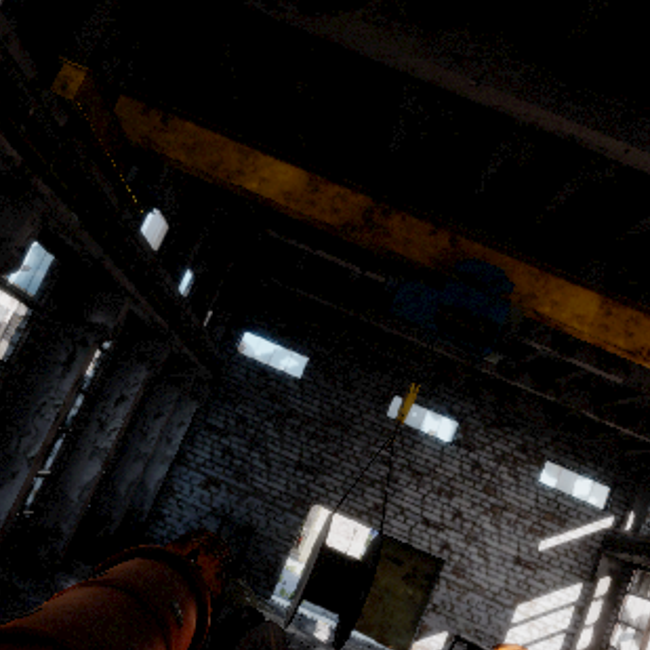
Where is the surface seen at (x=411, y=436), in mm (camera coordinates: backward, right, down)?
(-25892, 3333, 4408)

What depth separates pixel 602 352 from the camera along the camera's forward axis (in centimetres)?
1734

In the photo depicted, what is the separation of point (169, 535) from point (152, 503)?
1.38m

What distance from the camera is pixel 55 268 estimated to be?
12.0 meters

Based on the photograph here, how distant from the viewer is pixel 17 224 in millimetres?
8157

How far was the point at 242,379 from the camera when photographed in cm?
2607

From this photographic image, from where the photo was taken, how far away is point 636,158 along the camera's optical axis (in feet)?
29.3

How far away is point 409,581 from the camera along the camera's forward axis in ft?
83.5

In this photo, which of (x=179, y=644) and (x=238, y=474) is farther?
(x=238, y=474)

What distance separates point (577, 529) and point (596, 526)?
2.46 feet

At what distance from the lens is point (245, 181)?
992 centimetres

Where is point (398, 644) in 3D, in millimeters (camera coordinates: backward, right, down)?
(-24669, 2768, 12121)

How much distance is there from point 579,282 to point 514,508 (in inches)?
702

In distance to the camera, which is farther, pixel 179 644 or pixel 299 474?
pixel 299 474

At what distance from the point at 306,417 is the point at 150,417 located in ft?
22.5

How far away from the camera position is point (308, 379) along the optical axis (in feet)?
85.9

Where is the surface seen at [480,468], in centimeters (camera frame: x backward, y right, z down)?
(-2574, 600, 561)

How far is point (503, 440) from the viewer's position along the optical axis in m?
26.0

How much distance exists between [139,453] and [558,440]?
15840 millimetres

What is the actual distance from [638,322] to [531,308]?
1562 mm
